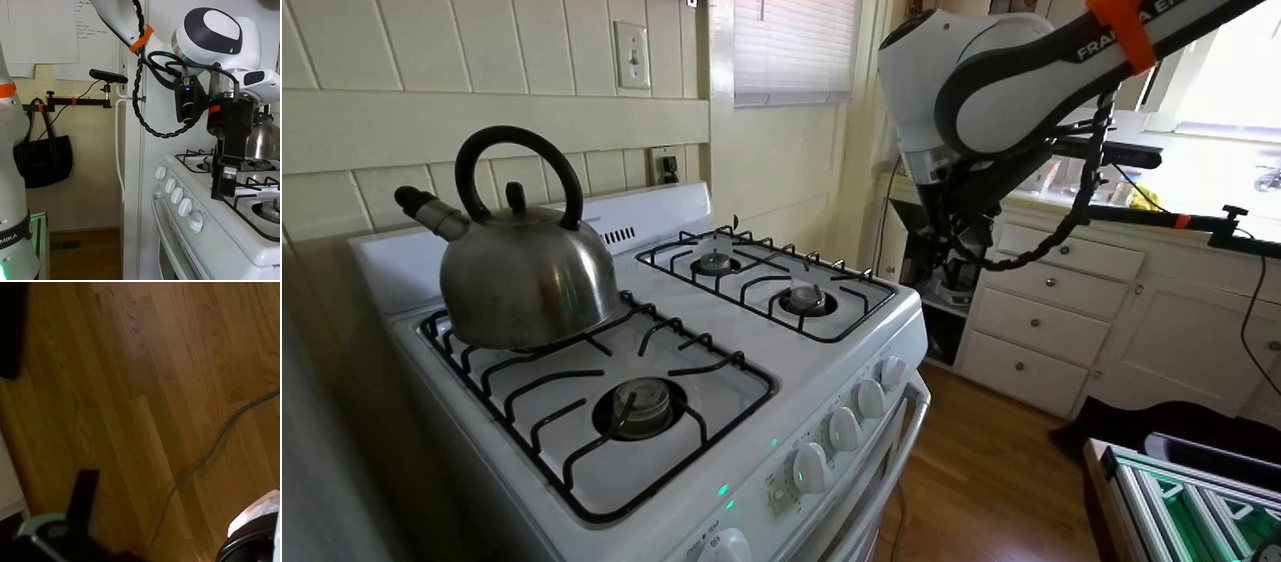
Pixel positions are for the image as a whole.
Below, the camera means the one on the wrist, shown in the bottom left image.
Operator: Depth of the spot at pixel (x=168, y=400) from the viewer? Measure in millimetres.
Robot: 1329 millimetres, roughly.
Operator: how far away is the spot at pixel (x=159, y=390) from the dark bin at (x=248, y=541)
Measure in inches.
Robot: Approximately 27.7 inches.
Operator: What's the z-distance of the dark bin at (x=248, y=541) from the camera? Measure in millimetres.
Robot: Somewhere near 700 millimetres.
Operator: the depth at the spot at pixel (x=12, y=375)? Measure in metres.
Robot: Estimated at 1.613 metres.
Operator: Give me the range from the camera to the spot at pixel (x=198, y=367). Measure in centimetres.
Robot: About 126.0 centimetres from the camera.
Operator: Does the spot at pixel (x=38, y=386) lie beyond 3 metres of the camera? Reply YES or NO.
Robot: NO.
